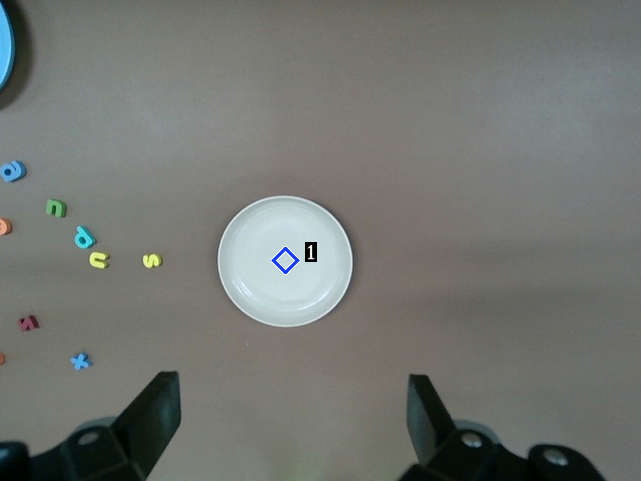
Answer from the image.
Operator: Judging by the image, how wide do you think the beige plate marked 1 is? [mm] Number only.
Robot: 200
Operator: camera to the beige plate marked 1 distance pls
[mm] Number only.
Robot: 592
